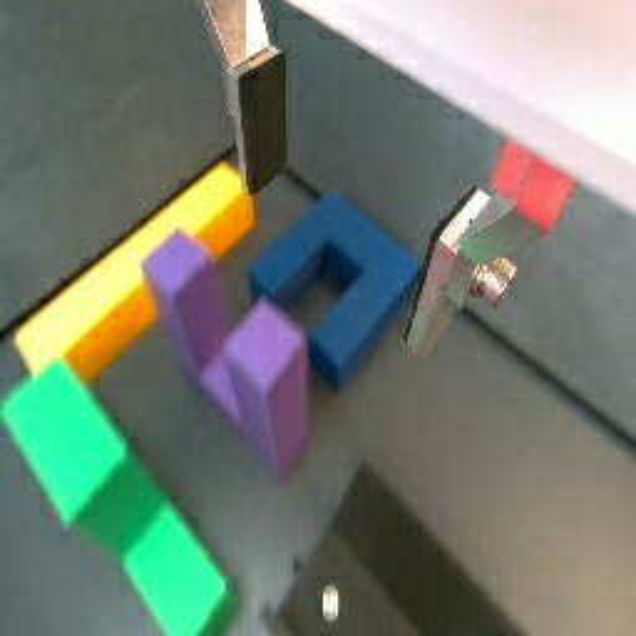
[request] Please tell me the depth of the spot at (329, 40) as seen from the camera.
Options: 15.9 centimeters | 35.0 centimeters
[reply] 35.0 centimeters
[request] What is the depth value of the yellow bar near (122, 277)?
Options: 16.4 centimeters | 30.0 centimeters
[reply] 30.0 centimeters
[request] Please report the distance between the lens and the spot at (202, 525).
Options: 25.4 centimeters | 12.8 centimeters | 3.3 centimeters | 6.5 centimeters
[reply] 25.4 centimeters
[request] Nearer to camera: the spot at (130, 513), or the spot at (65, 88)?
Options: the spot at (65, 88) | the spot at (130, 513)
[reply] the spot at (130, 513)
[request] the depth at the spot at (339, 378)?
Options: 44.4 centimeters | 69.5 centimeters | 28.4 centimeters
[reply] 28.4 centimeters
[request] Depth order question: does the spot at (356, 118) come after the spot at (513, 371) going away from the camera?
Options: Yes | No
[reply] Yes
[request] If you measured straight from the yellow bar near (122, 277) to the spot at (130, 513) with a ruler, what would you get?
Options: 15.5 centimeters | 10.6 centimeters
[reply] 15.5 centimeters
